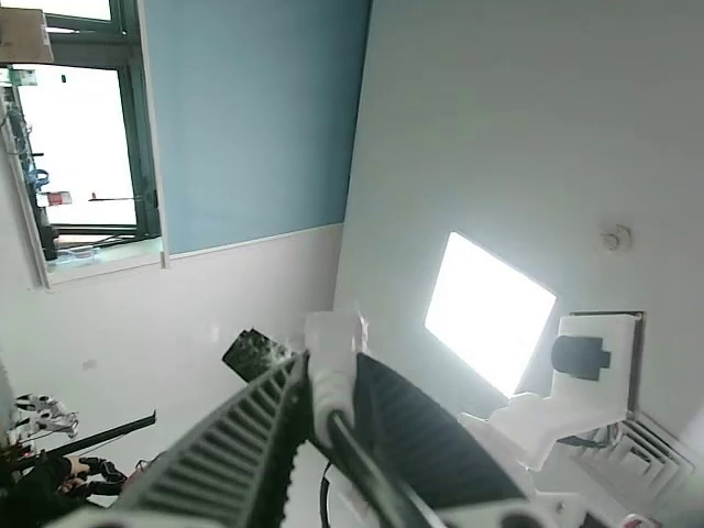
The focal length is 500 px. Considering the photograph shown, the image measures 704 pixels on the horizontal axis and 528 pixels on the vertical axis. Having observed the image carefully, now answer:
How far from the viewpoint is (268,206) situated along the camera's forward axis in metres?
2.52

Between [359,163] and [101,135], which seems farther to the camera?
[359,163]

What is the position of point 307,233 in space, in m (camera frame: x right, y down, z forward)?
(-0.258, -0.175, 2.801)

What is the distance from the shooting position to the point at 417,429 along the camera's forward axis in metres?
0.10

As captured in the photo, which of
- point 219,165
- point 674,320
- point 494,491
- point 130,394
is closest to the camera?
point 494,491

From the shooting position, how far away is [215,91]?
207.8cm

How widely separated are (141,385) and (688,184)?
104.85 inches

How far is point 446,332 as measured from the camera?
197.7 cm

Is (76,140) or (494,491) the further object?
(76,140)

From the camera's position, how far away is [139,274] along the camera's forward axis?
7.860 ft

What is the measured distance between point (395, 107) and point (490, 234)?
2.403 feet

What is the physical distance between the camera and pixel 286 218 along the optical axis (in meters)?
2.62

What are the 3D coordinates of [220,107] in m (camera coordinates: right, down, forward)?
(-0.565, -0.671, 2.122)

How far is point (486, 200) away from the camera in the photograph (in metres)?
1.90

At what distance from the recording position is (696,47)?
1.22m

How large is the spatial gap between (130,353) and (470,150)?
197.9 cm

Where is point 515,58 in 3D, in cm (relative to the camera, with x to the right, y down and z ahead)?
(53.7, -68.2, 165.2)

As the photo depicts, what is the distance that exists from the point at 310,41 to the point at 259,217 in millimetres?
865

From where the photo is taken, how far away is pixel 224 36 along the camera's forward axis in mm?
1988

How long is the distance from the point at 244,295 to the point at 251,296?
43 millimetres

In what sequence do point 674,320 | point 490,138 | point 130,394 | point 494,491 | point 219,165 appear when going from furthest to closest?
1. point 130,394
2. point 219,165
3. point 490,138
4. point 674,320
5. point 494,491

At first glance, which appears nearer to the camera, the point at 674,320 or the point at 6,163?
the point at 674,320

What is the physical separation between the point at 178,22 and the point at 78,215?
0.94 m
